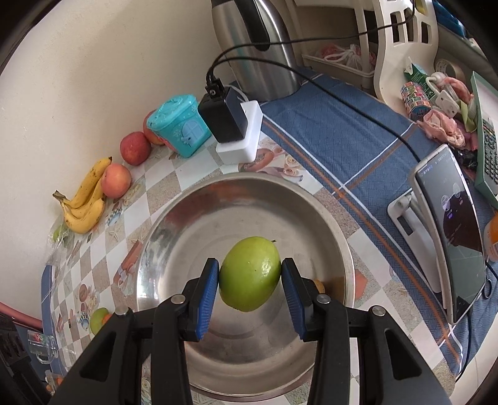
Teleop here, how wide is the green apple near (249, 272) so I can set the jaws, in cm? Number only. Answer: 3.8
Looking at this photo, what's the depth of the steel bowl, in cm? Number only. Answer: 15.0
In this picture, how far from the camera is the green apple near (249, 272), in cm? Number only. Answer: 11.3
